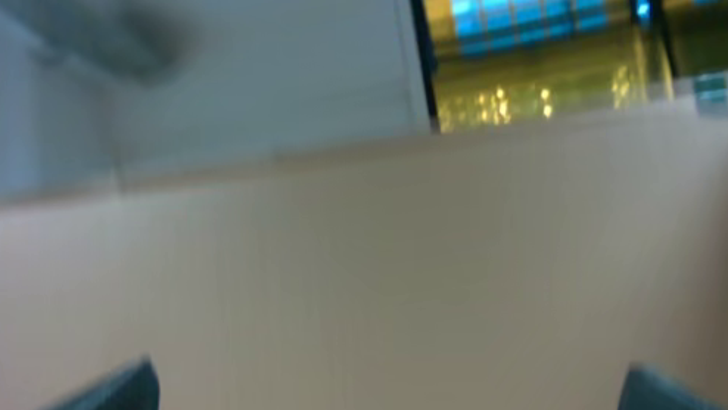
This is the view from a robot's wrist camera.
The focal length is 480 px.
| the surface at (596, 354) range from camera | 0.653 m |
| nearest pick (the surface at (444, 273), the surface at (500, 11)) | the surface at (444, 273) |
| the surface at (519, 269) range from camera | 0.691 m |
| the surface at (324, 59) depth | 2.312 m |
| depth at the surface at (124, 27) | 2.538 m |
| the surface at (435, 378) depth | 0.699 m |
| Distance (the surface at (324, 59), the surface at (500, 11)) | 0.833 m |
